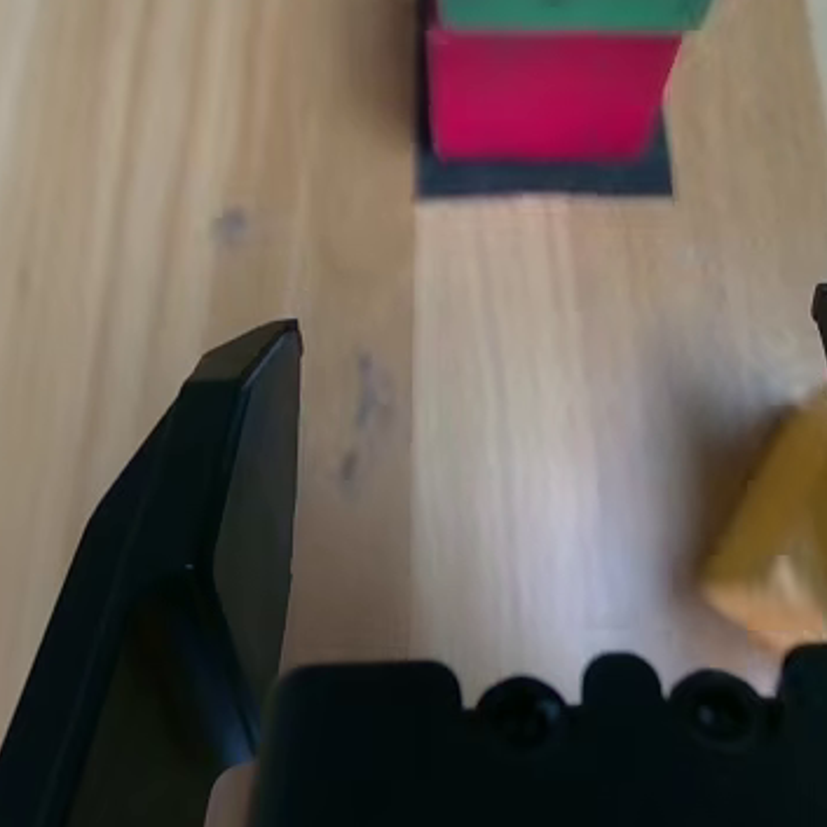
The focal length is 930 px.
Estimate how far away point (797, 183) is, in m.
0.177
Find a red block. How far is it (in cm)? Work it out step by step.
Location: (544, 99)
Opposite edges: (428, 84), (659, 108)
Size in the image = sqrt((659 - 428)^2 + (108 - 84)^2) = 232 px
Real size ≈ 4.0 cm
Distance = focal length * real size / size in the image = 930 * 4.0 / 232 = 16.0 cm
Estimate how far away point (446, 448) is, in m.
0.159
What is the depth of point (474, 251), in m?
0.172
